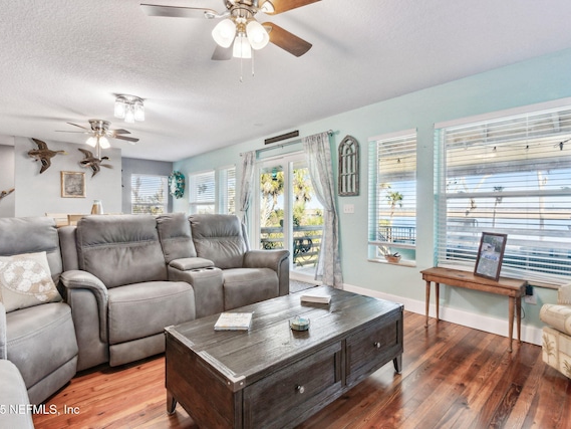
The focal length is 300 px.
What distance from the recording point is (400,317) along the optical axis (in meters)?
2.04

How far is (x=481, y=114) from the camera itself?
9.40 feet

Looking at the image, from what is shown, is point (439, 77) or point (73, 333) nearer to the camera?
point (73, 333)

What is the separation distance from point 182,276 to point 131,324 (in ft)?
1.94

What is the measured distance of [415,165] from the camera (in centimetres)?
338

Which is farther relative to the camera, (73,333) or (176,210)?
(176,210)

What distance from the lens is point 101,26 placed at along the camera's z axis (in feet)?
7.10

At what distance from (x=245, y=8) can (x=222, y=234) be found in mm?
2395

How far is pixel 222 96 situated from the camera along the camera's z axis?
352 centimetres

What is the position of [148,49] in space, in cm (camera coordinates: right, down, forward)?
(-114, -136, 247)

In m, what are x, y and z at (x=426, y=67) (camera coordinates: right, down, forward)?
(1.32, -1.36, 2.74)

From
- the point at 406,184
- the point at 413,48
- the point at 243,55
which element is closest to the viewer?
the point at 243,55

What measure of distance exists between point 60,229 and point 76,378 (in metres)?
1.19

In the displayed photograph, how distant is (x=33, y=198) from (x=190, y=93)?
14.1 feet

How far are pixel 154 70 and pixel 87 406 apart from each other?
272 centimetres

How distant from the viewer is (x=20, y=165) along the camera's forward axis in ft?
17.7

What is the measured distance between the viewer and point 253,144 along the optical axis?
221 inches

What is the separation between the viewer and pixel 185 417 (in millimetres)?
1652

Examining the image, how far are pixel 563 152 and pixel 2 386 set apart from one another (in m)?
3.84

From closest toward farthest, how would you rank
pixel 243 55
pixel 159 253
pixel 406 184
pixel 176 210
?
pixel 243 55 < pixel 159 253 < pixel 406 184 < pixel 176 210

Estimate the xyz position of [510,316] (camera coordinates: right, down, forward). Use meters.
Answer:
(1.87, 0.85, 2.44)

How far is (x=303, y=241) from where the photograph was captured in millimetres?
4847

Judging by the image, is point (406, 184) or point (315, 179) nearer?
point (406, 184)
